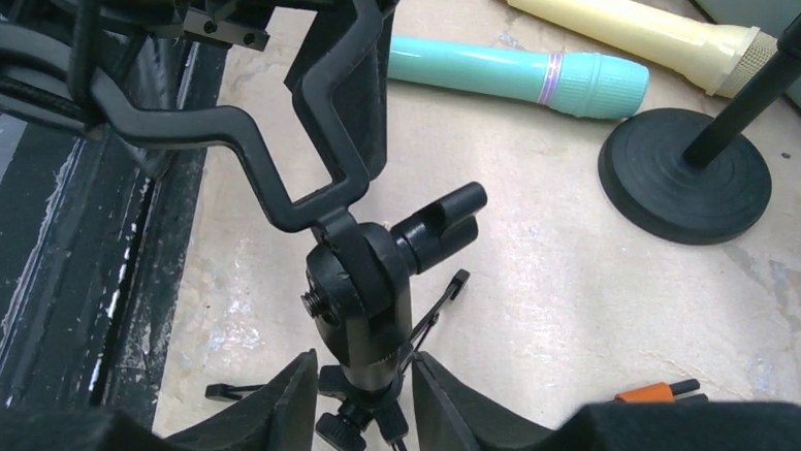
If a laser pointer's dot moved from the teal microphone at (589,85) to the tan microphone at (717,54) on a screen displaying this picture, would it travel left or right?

Right

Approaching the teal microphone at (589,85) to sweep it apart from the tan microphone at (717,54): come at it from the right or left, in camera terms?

Right

